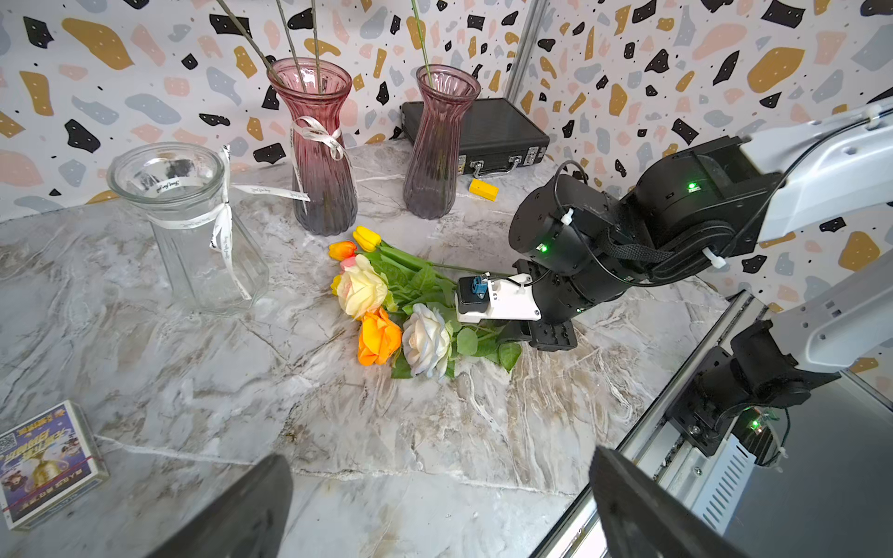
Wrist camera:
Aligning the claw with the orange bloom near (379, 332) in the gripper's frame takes 0.08 meters left and 0.14 meters down.
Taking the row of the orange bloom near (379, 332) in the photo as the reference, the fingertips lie below it.
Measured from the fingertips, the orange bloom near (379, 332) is 0.31 meters away.
